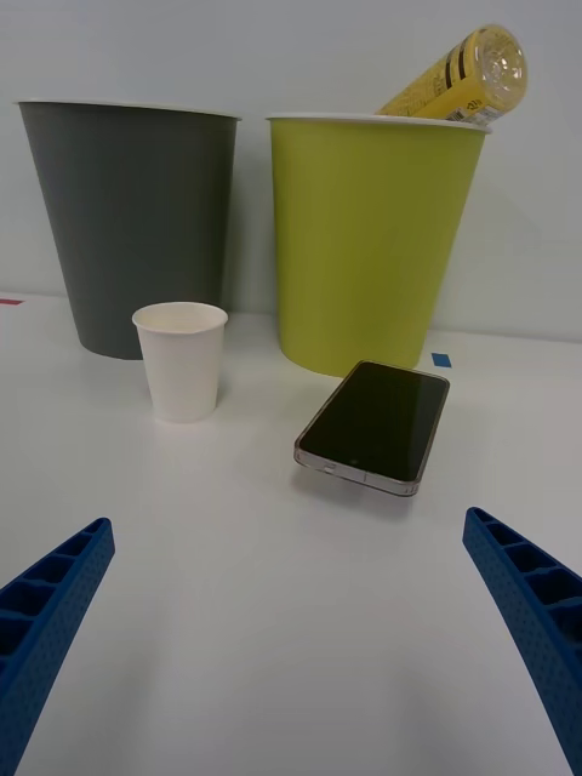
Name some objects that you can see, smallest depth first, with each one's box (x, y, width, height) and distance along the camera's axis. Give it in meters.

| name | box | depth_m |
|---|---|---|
| black smartphone | [295, 361, 155, 135] | 0.322 |
| white paper cup | [132, 302, 96, 121] | 0.344 |
| yellow plastic bottle | [377, 25, 150, 100] | 0.346 |
| green bin | [270, 114, 219, 262] | 0.394 |
| dark gray bin | [18, 101, 220, 258] | 0.402 |

